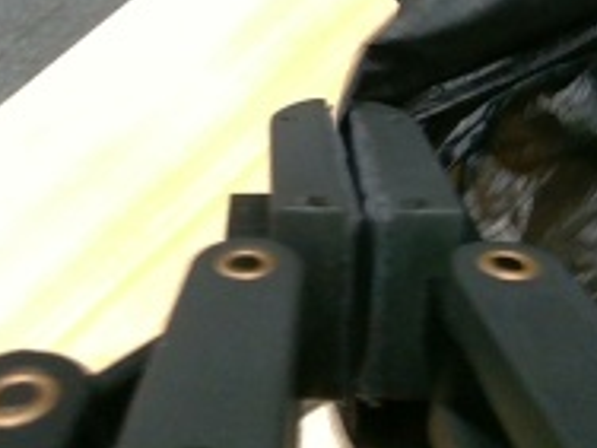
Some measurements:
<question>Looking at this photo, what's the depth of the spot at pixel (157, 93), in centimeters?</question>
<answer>Approximately 45.6 centimeters</answer>
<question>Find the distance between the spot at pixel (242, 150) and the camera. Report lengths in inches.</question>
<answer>Approximately 17.0 inches</answer>
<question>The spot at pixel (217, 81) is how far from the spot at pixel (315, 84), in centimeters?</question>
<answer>Approximately 6.6 centimeters</answer>
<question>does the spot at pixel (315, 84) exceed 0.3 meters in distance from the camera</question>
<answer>Yep</answer>
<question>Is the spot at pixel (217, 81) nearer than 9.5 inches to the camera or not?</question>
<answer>Nope</answer>
